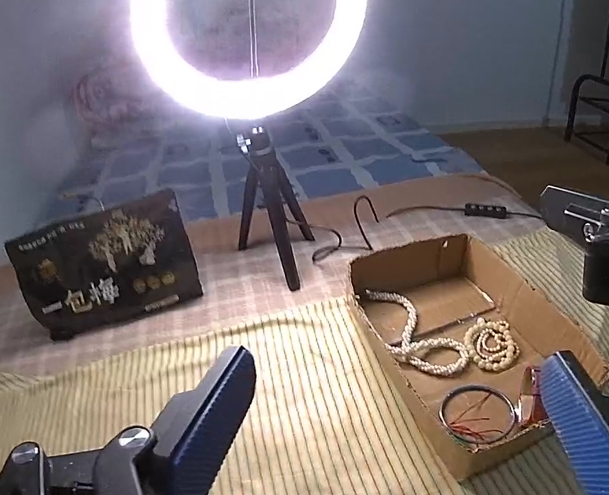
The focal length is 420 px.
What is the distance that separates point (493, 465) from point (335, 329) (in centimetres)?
22.8

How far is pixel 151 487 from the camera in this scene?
7.4 cm

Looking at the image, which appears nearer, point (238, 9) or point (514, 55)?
point (238, 9)

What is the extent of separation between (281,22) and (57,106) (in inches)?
36.03

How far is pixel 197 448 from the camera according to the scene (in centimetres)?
8.8

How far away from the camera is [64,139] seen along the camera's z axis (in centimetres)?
106.1

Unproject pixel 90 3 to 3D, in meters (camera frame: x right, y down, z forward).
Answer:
(-0.792, -0.812, 1.153)

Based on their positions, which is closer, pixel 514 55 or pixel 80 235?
pixel 80 235

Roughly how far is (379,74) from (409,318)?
5.124ft

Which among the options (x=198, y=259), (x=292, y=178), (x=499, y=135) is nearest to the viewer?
(x=198, y=259)

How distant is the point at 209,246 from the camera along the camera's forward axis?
64.4cm

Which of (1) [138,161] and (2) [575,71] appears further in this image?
(2) [575,71]

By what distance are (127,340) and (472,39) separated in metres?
1.93

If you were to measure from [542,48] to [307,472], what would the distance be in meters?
2.25

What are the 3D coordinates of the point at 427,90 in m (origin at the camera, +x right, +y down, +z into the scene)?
(0.554, -0.741, 1.828)

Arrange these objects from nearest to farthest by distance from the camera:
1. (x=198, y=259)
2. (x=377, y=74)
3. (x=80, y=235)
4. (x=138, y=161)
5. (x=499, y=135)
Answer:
1. (x=80, y=235)
2. (x=198, y=259)
3. (x=138, y=161)
4. (x=377, y=74)
5. (x=499, y=135)

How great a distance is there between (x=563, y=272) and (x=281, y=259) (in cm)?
37.9

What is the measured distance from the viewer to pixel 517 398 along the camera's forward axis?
349 mm

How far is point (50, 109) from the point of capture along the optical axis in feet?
3.17

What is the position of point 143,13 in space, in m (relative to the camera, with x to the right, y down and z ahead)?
(-0.176, -0.232, 0.362)

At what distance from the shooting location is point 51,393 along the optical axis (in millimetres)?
409

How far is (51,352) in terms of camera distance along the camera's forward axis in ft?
1.54

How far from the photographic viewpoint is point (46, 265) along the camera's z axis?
45.3 centimetres
